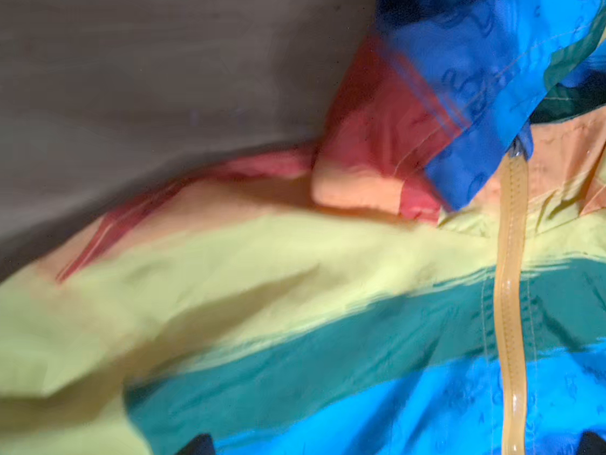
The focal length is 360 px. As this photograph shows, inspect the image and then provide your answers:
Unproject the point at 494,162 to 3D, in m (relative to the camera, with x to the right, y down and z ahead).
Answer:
(0.085, -0.027, 0.148)

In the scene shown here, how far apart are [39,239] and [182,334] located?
0.254 feet

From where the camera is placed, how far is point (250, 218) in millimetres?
182

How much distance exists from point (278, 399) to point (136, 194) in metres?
0.12

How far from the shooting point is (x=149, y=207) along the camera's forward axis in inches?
7.50

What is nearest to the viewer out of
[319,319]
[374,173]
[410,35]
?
[410,35]

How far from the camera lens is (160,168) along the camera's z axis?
0.20m

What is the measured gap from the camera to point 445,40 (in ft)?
0.46

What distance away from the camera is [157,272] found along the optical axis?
0.19 meters

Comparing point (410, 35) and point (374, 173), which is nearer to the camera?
point (410, 35)

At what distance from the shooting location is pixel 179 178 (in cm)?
19.7

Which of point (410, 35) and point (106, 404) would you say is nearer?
point (410, 35)

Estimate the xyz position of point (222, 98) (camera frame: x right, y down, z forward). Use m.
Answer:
(-0.038, -0.061, 0.201)

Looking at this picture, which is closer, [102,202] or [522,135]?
[522,135]

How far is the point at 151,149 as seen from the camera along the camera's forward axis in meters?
0.20

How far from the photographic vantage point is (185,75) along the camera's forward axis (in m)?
0.20

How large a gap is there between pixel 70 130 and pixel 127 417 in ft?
0.42

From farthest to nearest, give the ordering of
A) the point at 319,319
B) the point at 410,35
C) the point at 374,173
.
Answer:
the point at 319,319
the point at 374,173
the point at 410,35

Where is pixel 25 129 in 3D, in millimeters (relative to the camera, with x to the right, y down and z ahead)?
(-122, -41, 198)

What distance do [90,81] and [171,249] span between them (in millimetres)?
84

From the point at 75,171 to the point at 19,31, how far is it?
0.06 meters

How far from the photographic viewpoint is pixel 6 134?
198mm

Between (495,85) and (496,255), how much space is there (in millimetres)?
95
